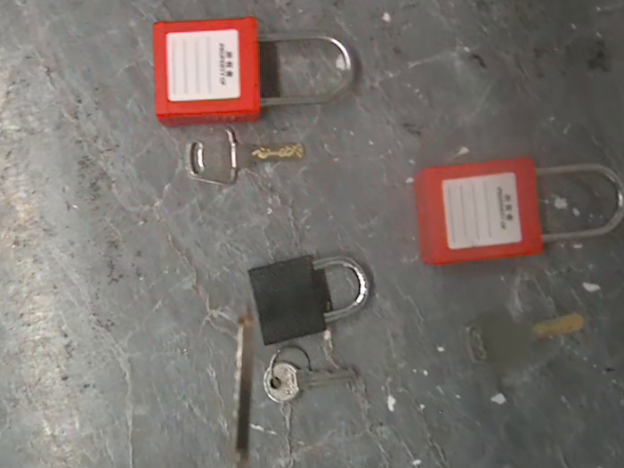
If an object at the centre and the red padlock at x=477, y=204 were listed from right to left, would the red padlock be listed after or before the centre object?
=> before
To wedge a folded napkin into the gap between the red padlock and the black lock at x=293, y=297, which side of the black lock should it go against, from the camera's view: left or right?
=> right
